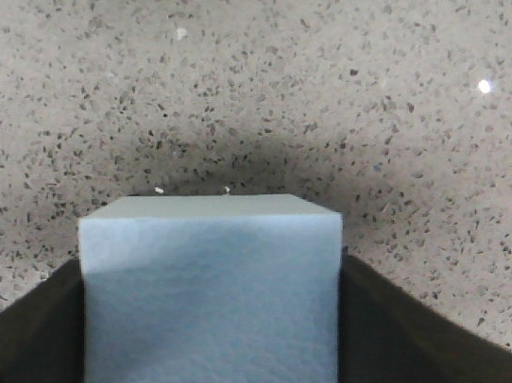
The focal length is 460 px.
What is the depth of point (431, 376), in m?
0.071
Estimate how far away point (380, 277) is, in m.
0.098
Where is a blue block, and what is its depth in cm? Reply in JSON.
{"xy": [213, 290], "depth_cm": 10.2}
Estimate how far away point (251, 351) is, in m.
0.103
